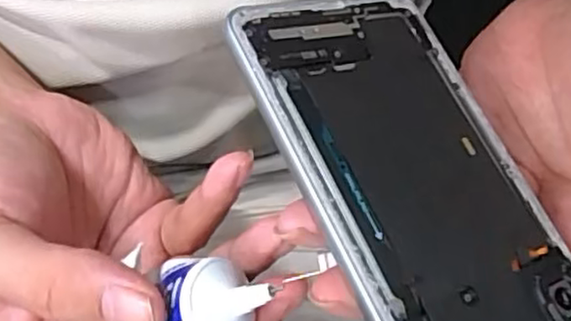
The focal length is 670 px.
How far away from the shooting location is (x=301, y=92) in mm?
190

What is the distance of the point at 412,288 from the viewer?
168 mm

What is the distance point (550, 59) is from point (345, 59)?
8.0 centimetres

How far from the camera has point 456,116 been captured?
0.209 metres

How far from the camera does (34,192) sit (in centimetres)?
23.2

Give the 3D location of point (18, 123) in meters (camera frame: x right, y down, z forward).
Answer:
(-0.095, -0.013, 0.257)

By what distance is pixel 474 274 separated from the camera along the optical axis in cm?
17.9

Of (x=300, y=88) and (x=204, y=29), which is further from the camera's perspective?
(x=204, y=29)

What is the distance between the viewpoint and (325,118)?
0.188m

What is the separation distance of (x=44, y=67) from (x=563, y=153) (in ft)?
0.760

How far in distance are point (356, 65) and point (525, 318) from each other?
0.293ft

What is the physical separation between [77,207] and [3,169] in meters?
0.037

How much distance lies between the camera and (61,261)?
0.204m

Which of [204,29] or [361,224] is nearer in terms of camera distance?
[361,224]

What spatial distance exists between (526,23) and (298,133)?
0.376ft

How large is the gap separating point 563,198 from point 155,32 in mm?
176

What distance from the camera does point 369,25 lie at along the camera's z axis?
0.216 meters

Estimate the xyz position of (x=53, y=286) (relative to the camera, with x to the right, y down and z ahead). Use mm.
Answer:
(-66, 36, 201)

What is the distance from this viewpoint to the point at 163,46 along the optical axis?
0.297 m

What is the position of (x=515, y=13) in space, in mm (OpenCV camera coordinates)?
(90, -57, 252)
